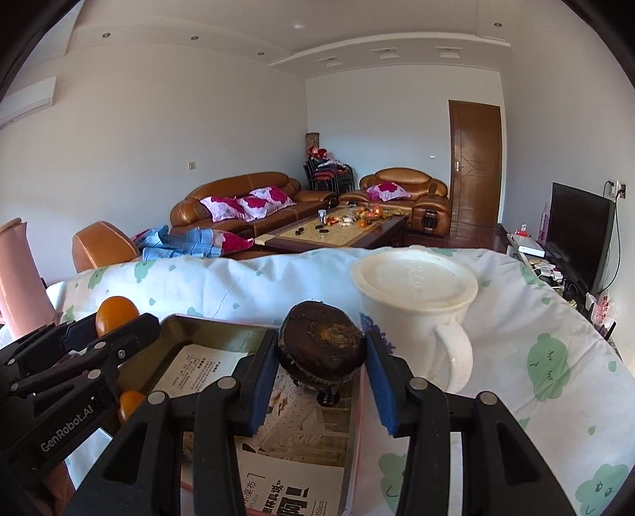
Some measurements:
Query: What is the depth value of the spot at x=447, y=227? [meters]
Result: Depth: 2.77 m.
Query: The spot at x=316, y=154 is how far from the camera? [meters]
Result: About 3.93 m from the camera.
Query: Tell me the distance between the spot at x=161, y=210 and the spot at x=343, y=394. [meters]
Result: They're about 2.81 m apart.
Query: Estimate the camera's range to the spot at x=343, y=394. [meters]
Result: The spot at x=343, y=394 sits about 0.18 m away.
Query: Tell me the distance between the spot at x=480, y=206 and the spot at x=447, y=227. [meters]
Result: Roughly 1.26 m in a straight line.
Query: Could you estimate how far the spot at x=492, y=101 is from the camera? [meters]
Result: Approximately 2.42 m.
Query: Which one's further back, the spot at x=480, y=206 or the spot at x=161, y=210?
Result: The spot at x=480, y=206 is deeper.
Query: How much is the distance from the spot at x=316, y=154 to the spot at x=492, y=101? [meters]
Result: The distance is about 3.29 m.
